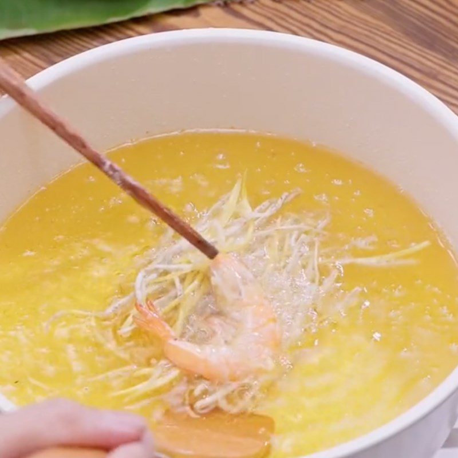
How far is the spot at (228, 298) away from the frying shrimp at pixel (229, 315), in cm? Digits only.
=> 0.8
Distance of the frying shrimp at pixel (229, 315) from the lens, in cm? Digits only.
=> 53.3
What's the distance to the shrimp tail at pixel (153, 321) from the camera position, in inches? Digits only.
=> 20.7
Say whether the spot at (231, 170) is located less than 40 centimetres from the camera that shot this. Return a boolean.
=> false
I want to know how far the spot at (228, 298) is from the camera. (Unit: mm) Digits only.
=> 537
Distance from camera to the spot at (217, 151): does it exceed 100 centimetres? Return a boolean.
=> false
